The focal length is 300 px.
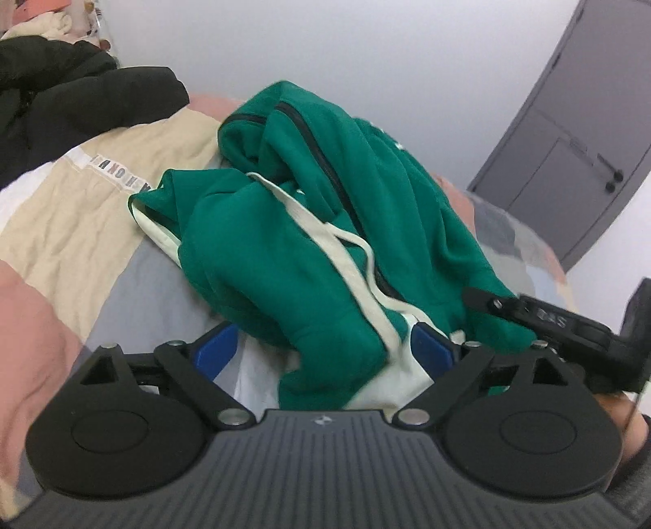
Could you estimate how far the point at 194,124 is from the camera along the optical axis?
1.483 feet

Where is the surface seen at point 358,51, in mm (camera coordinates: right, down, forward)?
(146, -1018, 1228)

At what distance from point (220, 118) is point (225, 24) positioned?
3.560 feet

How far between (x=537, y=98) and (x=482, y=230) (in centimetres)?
146.1

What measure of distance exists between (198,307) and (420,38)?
1.565m

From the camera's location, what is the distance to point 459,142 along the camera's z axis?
62.72 inches

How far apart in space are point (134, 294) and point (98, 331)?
0.055 meters

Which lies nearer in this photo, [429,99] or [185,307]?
[185,307]

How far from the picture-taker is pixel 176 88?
46.8 centimetres

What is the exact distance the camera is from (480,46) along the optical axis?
3.812 ft

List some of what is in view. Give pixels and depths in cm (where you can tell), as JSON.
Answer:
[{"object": "black jacket", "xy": [73, 98]}, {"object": "green hoodie", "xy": [326, 228]}, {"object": "patchwork bedspread", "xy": [69, 228], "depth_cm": 26.0}]

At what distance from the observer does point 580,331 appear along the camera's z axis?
0.154 metres

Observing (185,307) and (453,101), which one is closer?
(185,307)

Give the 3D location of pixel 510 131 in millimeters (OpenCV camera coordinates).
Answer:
(1106, -781, 1493)

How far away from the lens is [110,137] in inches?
14.80

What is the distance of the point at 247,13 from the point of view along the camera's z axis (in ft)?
3.427

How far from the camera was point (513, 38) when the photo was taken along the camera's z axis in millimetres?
1092

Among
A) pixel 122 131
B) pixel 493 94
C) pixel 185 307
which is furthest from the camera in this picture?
pixel 493 94
